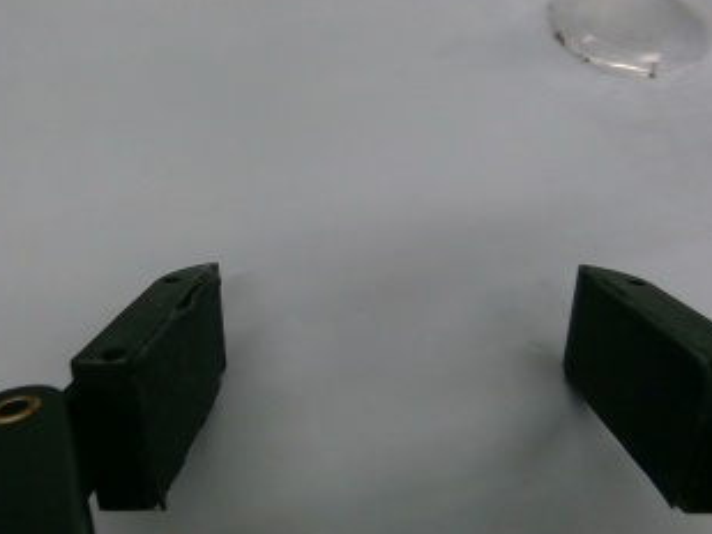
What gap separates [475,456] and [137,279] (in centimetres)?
8.5

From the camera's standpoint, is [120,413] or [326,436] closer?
[120,413]

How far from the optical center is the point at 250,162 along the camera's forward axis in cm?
13.4

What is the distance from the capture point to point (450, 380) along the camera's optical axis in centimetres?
10.6

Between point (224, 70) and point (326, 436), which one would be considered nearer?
point (326, 436)

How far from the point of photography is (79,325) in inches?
4.37

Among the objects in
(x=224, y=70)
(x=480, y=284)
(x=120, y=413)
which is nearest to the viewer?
(x=120, y=413)

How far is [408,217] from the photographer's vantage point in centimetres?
12.5

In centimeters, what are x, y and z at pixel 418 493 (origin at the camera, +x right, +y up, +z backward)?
(1.2, -4.3, -9.5)

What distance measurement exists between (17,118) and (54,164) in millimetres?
23

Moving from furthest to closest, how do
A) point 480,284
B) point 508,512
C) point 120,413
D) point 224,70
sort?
point 224,70 > point 480,284 > point 508,512 > point 120,413

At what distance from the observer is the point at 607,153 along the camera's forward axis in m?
0.135

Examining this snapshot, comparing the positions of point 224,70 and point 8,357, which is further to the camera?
point 224,70

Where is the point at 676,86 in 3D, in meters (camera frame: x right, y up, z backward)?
(0.094, 0.053, -0.148)

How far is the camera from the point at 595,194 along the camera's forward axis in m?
0.129

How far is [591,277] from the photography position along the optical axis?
0.283 ft

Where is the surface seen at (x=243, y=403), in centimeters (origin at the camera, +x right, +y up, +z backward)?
(-2.3, -2.8, -10.3)

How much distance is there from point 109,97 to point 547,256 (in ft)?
0.424

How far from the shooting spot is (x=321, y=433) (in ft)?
0.330

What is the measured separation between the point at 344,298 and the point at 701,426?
0.071m

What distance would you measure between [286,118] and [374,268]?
54 mm

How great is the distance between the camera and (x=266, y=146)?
5.37 inches

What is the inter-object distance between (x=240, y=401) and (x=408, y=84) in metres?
0.101
